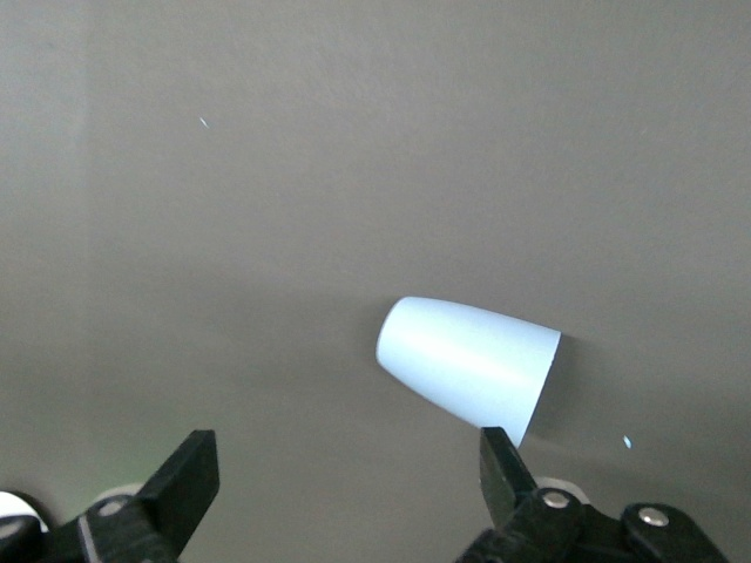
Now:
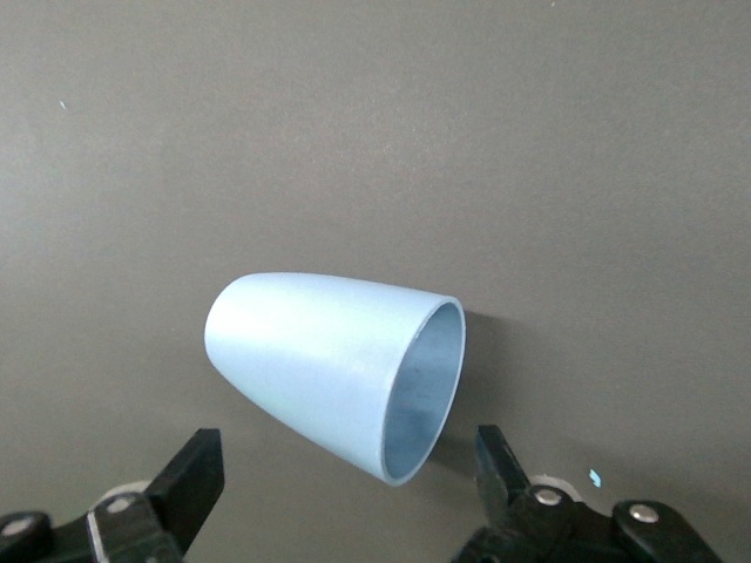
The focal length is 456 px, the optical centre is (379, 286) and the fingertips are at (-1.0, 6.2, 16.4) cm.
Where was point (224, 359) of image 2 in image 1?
[398, 368]
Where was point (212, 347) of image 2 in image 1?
[387, 358]
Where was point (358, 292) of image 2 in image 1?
[503, 327]
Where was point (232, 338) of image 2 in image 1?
[407, 355]
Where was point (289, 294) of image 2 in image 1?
[452, 326]
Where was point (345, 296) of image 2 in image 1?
[495, 330]
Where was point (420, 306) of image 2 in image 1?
[548, 341]
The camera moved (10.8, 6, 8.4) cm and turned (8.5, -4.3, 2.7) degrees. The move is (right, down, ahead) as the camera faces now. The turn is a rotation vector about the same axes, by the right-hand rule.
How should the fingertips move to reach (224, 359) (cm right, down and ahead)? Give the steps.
In image 1: (398, 368)
Lens distortion: small
With the camera's turn undone = (398, 368) rotated by (-8.5, 4.3, -2.7) degrees = (440, 439)
Shift in x = 440 - 224 = 216 px
Pixels from centre = 440 - 379 = 61 px
Depth = (focal length * move right - pixels from centre * move ahead) / shift = (456 * 10.8 - 61 * 8.4) / 216 = (4924.8 - 512.4) / 216 = 4412.4 / 216 = 20.4 cm
Right of the camera = (x - centre x) * depth / focal length = (224 - 379) * 20.4 / 456 = -6.9 cm
Down from the camera = (y - centre y) * depth / focal length = (359 - 286) * 20.4 / 456 = 3.3 cm
Offset = (right, down, depth) - fingertips = (-6.9, 3.3, 20.4) - (-1.0, 6.2, 16.4) = (-5.9, -2.9, 4.0) cm
Would the fingertips close on that exact spot? no
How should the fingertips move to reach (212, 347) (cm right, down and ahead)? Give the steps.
In image 1: (387, 358)
Lens distortion: small
With the camera's turn undone = (387, 358) rotated by (-8.5, 4.3, -2.7) degrees = (427, 429)
Shift in x = 427 - 212 = 215 px
Pixels from centre = 427 - 379 = 48 px
Depth = (focal length * move right - pixels from centre * move ahead) / shift = (456 * 10.8 - 48 * 8.4) / 215 = (4924.8 - 403.2) / 215 = 4521.6 / 215 = 21.0 cm
Right of the camera = (x - centre x) * depth / focal length = (212 - 379) * 21.0 / 456 = -7.7 cm
Down from the camera = (y - centre y) * depth / focal length = (347 - 286) * 21.0 / 456 = 2.8 cm
Offset = (right, down, depth) - fingertips = (-7.7, 2.8, 21.0) - (-1.0, 6.2, 16.4) = (-6.7, -3.4, 4.6) cm
Would the fingertips close on that exact spot? no
